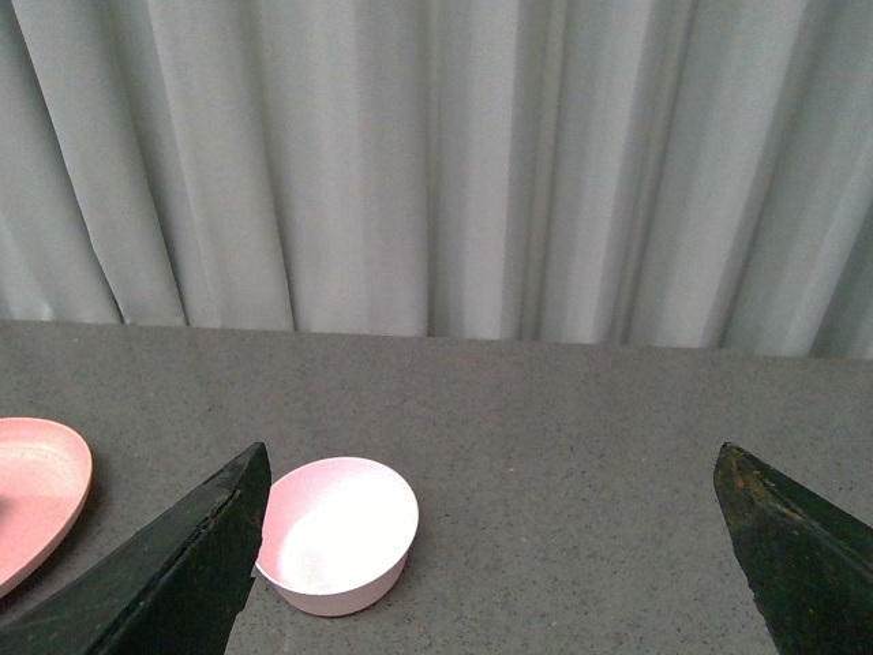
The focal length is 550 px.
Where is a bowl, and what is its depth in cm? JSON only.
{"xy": [341, 521], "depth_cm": 44.2}
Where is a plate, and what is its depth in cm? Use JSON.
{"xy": [44, 453], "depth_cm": 49.0}
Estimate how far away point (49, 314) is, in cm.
71.2
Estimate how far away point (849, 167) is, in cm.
55.6
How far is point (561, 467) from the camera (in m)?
0.496
